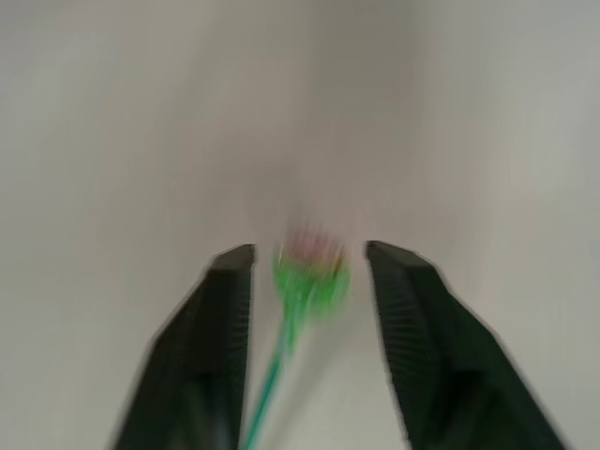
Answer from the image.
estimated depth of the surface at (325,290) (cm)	11.0
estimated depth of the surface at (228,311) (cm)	6.8
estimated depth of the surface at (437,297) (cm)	6.9
